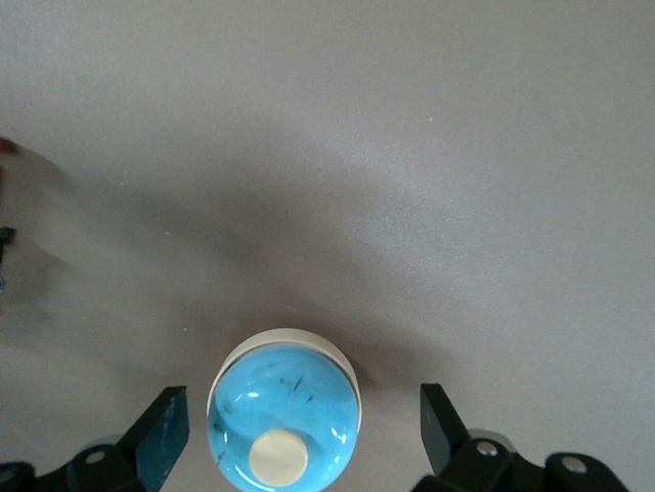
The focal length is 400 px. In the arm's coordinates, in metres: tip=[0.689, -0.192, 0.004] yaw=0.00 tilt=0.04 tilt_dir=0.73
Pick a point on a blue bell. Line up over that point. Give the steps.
Blue bell: pixel (285, 410)
Where the gripper would land: (303, 392)
Error right in the picture ≈ -0.006 m
Error up in the picture ≈ 0.006 m (as if seen from straight overhead; perspective puts the point's pixel below the landing spot)
Picture right, in the arm's axes = (cos(yaw), sin(yaw)) = (cos(0.00), sin(0.00)) = (1.000, 0.000)
Picture up, in the arm's axes = (-sin(yaw), cos(yaw)) = (0.000, 1.000)
Move = error right * picture right + error up * picture up = -0.006 * (1.000, 0.000) + 0.006 * (0.000, 1.000) = (-0.006, 0.006) m
New position = tip + move = (0.689, -0.192) + (-0.006, 0.006) = (0.683, -0.186) m
Distance to move = sqrt((-0.006)^2 + 0.006^2) = 0.008 m
Lined up before moving (within 0.02 m)? 0.008 < 0.02, so yes
